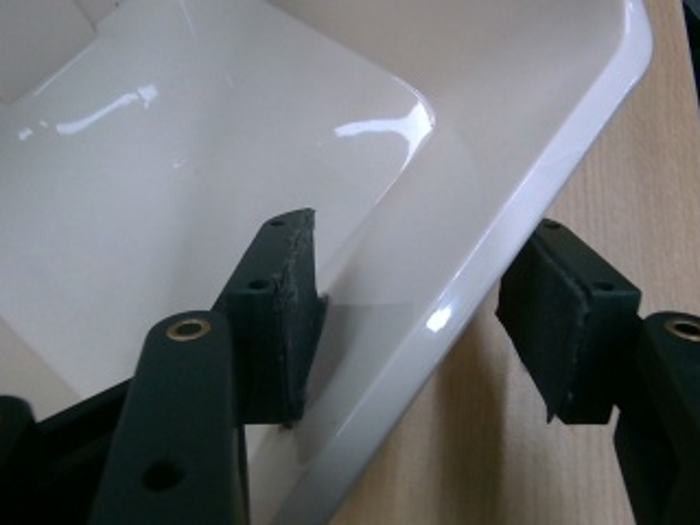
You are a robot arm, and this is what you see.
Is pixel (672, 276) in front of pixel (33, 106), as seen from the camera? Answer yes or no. yes
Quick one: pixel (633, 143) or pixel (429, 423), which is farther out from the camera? pixel (633, 143)
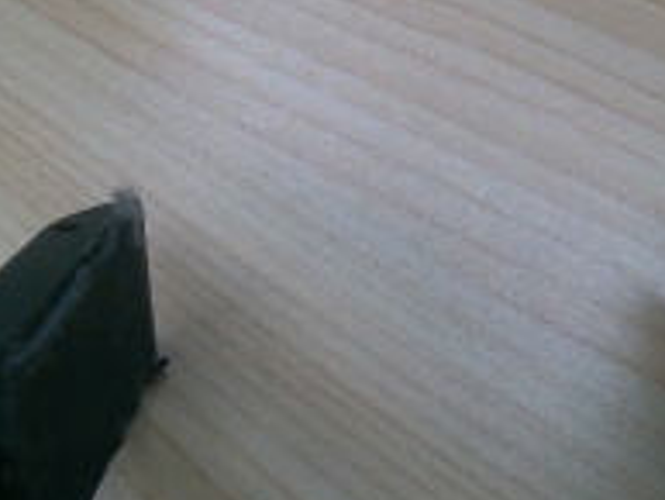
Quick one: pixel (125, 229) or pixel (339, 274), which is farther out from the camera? pixel (339, 274)
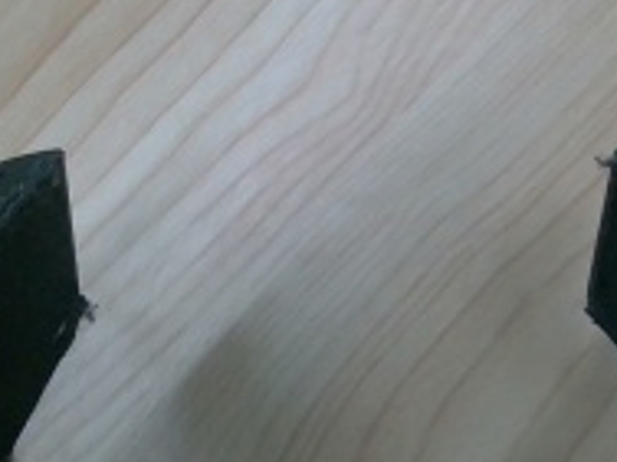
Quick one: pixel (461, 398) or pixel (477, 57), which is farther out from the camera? pixel (477, 57)
